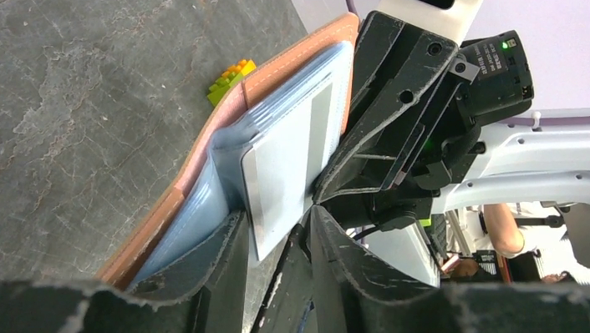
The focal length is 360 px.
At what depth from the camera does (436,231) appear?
1017 millimetres

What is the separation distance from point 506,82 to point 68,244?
0.322 m

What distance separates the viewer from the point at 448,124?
0.325 metres

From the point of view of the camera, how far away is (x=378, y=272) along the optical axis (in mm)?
80

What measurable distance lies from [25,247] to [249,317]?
0.663 ft

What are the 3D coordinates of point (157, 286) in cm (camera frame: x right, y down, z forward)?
(-2.8, 2.4, 7.1)

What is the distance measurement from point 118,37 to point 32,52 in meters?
0.074

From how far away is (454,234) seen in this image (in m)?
1.339

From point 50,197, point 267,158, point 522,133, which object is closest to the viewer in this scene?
point 267,158

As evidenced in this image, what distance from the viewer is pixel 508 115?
311 millimetres

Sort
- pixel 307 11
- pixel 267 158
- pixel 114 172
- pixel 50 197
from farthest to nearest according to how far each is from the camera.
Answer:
1. pixel 307 11
2. pixel 114 172
3. pixel 50 197
4. pixel 267 158

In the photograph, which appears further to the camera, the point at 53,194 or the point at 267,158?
the point at 53,194

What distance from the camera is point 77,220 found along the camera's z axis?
8.89 inches

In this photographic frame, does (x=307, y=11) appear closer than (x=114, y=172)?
No

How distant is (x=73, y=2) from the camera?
0.864ft

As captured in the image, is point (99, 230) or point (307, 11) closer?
point (99, 230)

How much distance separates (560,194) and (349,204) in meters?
0.235

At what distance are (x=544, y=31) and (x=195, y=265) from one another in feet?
2.268

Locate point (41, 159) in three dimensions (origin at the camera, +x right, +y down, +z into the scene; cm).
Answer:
(-15.7, -0.4, 21.6)

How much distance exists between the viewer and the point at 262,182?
0.133 meters

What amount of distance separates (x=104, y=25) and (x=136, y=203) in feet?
0.476

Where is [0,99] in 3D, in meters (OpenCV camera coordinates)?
(-0.174, -0.039, 0.206)

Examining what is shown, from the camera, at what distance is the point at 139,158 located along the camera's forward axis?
10.94 inches
